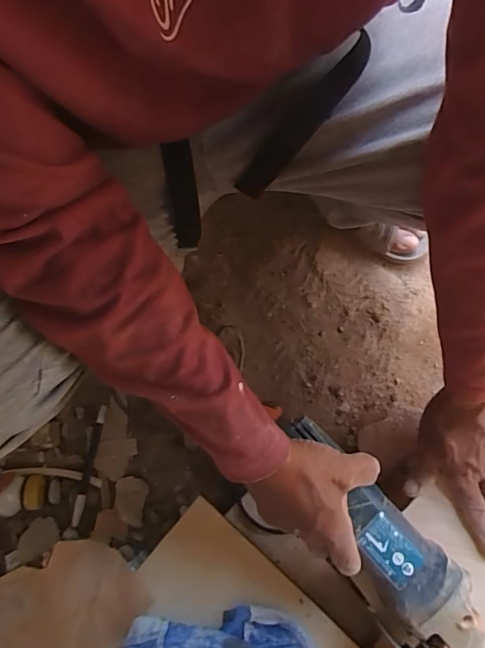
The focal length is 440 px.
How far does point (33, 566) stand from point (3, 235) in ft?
1.366

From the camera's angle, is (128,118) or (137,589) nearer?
(128,118)

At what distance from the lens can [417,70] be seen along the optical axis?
0.334 meters

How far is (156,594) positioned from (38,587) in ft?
0.426

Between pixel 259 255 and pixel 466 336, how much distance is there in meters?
0.340

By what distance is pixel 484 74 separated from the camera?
0.724 ft

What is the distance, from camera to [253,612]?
46.4cm

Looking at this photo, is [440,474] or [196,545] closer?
[440,474]

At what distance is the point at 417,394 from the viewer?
581 millimetres

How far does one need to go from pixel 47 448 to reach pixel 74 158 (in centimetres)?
43.3

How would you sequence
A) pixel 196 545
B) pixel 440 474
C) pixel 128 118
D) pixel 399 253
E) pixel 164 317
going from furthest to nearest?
pixel 399 253 > pixel 196 545 > pixel 440 474 > pixel 164 317 > pixel 128 118

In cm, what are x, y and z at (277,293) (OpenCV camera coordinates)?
(4.9, -4.2, 61.6)

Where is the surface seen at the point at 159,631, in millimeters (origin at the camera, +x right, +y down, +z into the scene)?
(-84, 312, 449)

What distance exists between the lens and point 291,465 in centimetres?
34.7

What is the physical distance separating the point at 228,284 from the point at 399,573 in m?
0.394

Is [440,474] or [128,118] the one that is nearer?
[128,118]

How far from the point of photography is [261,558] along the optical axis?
50.3 centimetres

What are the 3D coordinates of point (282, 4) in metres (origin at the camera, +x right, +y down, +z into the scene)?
(0.020, -0.163, 0.226)

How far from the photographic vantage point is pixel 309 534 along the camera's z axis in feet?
1.235

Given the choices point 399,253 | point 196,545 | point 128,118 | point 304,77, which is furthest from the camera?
point 399,253

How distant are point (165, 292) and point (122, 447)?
32.9 cm

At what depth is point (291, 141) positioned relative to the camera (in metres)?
0.370

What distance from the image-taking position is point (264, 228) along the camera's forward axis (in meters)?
0.649
